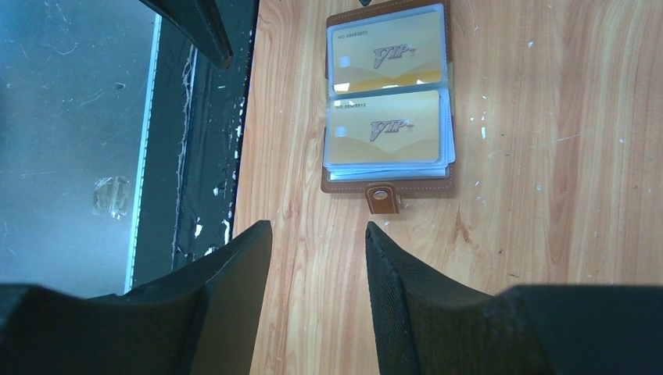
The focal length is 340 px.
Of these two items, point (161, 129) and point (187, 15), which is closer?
point (187, 15)

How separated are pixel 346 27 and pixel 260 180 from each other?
153mm

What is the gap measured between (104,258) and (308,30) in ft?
1.103

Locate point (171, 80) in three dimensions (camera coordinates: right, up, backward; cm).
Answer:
(-16.7, 11.2, -35.6)

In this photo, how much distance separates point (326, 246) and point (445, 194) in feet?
0.351

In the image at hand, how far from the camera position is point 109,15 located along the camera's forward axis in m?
0.398

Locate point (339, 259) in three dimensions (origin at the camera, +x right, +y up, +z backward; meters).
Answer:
(0.009, -0.063, -0.284)

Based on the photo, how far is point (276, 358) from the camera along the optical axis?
301 millimetres

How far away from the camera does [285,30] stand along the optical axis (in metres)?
0.314

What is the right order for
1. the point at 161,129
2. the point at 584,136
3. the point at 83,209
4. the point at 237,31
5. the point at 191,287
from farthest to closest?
the point at 83,209 → the point at 161,129 → the point at 237,31 → the point at 584,136 → the point at 191,287

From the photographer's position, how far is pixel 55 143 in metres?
0.423

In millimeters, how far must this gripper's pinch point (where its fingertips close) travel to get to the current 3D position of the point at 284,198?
161

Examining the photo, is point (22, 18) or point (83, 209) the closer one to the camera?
point (83, 209)

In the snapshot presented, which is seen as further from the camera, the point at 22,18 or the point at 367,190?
the point at 22,18

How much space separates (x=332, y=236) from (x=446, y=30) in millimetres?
186

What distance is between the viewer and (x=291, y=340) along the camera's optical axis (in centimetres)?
29.7

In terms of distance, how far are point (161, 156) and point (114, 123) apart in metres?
0.085

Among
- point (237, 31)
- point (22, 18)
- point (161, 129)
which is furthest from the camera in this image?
point (22, 18)

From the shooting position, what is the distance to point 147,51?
1.220 ft

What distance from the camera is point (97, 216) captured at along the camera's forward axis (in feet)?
1.274

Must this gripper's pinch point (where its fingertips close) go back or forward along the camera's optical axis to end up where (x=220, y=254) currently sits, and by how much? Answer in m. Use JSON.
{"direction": "back", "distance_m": 0.046}

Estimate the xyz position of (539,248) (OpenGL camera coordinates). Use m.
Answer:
(0.147, -0.044, -0.233)

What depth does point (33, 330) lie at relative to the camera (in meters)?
0.035

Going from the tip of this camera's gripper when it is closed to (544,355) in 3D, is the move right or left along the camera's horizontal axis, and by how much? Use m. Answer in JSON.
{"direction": "right", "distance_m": 0.025}

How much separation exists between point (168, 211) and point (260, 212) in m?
0.110

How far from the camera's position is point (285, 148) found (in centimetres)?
30.8

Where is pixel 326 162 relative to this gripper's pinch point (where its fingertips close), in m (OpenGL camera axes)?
(0.004, 0.038, -0.123)
